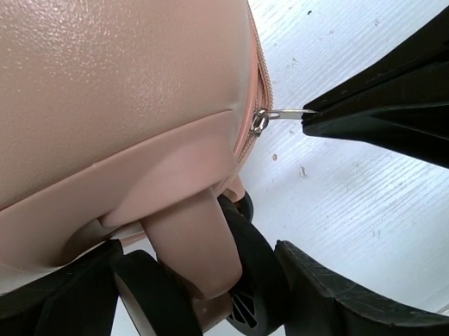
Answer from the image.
Input: Check whether the black twin wheel at <167, 329> sits less than 10 cm away from the jaw tips.
1. Yes 2. No
Output: 1
